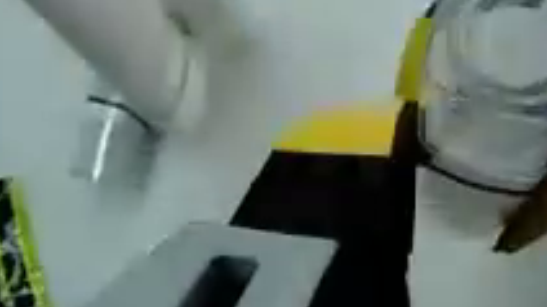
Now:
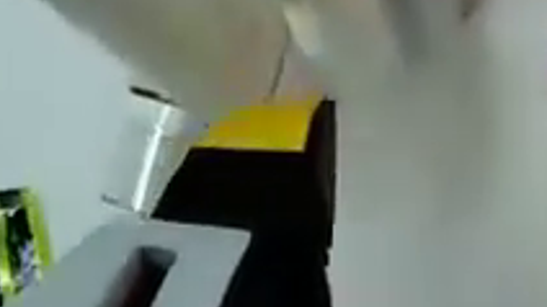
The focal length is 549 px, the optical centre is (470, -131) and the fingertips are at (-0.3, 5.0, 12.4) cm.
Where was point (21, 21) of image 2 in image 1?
out of view
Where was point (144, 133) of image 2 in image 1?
[99, 126]
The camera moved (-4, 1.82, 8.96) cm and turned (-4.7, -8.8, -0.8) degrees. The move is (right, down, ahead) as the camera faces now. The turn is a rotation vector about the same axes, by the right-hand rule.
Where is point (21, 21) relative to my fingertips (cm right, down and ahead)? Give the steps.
Same point in image 1: out of view, so can't triangulate
Estimated depth: about 18.0 cm
Right of the camera: about -20.5 cm
Down from the camera: about 7.0 cm
Offset = (right, down, depth) - fingertips = (-20.5, 7.0, 18.0) - (-0.3, 5.0, 12.4) = (-20.2, 2.0, 5.6) cm
Would closing now pinch that exact spot? no
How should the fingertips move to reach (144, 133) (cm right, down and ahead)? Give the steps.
Same point in image 1: (99, 126)
Lens distortion: too large to triangulate
Estimated depth: about 15.7 cm
Right of the camera: about -11.9 cm
Down from the camera: about 9.6 cm
Offset = (right, down, depth) - fingertips = (-11.9, 9.6, 15.7) - (-0.3, 5.0, 12.4) = (-11.6, 4.6, 3.3) cm
Would closing now pinch that exact spot? no
